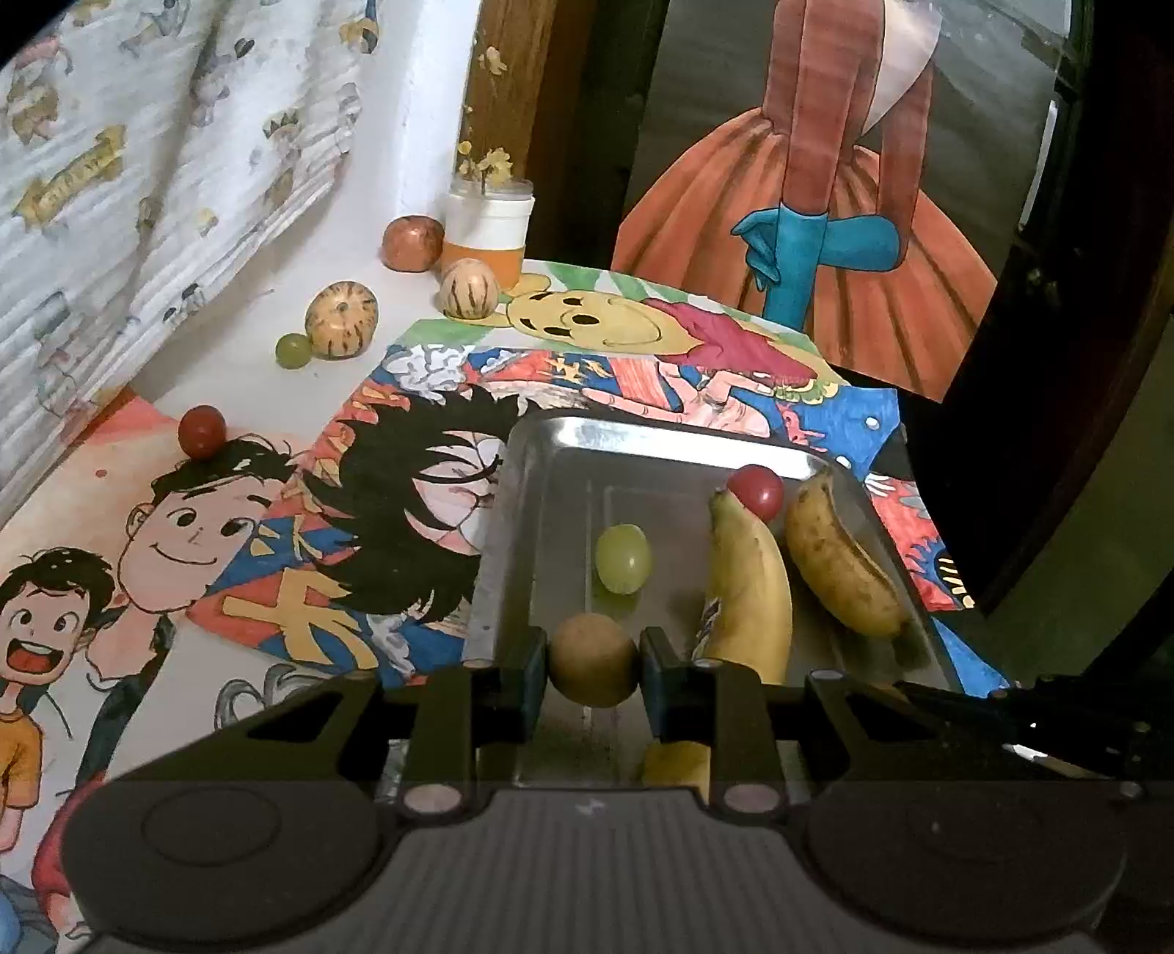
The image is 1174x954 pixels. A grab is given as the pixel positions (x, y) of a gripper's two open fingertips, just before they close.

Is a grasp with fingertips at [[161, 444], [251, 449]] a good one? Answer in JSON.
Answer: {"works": true}

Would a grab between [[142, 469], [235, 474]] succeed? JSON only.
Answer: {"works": false, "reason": "misses"}

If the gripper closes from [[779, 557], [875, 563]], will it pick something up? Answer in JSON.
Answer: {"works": true}

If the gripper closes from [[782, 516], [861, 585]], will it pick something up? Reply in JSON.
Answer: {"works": false, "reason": "finger_hits_object"}

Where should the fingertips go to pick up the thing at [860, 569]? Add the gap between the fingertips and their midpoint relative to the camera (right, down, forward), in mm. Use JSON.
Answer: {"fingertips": [[797, 604], [918, 604]], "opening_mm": 70, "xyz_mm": [119, 42, 214]}

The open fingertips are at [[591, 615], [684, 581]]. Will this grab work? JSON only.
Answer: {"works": false, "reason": "slips"}

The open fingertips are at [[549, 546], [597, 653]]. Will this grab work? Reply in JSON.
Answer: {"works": false, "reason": "misses"}

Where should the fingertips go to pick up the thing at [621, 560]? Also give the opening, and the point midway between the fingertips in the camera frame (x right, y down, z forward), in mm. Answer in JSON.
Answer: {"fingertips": [[568, 554], [671, 586]], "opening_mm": 45, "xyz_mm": [13, 26, 224]}

